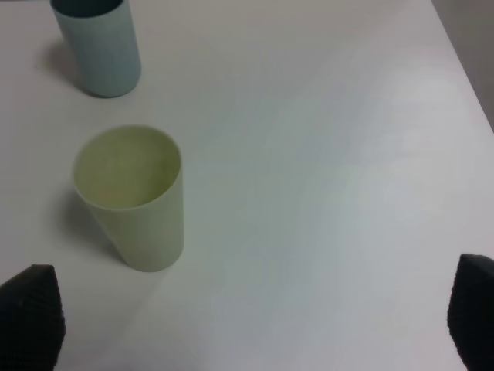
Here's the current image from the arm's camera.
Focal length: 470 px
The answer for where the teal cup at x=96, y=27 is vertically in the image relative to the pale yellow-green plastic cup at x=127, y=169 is up.
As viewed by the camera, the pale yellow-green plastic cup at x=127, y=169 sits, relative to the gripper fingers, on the left.
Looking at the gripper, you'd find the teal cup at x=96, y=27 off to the left in this shot.
